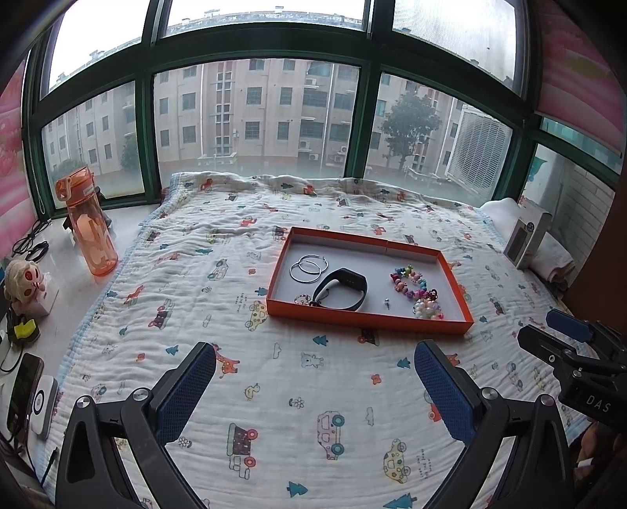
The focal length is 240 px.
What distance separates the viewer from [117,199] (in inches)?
23.00

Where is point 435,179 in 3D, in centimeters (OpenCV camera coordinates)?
(40.6, -31.0, 68.8)

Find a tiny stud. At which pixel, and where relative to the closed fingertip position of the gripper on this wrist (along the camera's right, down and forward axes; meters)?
(387, 302), offset (0.111, 0.011, 0.222)

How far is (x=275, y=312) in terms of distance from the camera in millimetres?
311

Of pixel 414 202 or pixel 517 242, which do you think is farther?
pixel 414 202

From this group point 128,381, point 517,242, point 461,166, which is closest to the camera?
point 128,381

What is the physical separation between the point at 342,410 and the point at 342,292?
0.601 feet

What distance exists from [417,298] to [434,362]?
30.5 cm

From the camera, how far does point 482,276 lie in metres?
0.441

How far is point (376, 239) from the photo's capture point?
44.5 centimetres

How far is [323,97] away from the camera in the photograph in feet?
1.680

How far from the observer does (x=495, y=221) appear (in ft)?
2.058

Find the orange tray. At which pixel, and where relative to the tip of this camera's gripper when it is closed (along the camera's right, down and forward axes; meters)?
(368, 319), offset (0.071, 0.026, 0.172)

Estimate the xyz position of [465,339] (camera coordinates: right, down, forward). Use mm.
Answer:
(232, 103, 308)

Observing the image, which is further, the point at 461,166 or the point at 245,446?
the point at 461,166

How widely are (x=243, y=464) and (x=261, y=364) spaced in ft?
0.394

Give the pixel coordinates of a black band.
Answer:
(345, 288)

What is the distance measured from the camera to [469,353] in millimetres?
287

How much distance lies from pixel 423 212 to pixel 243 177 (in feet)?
1.718

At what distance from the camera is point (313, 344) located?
28.9 cm
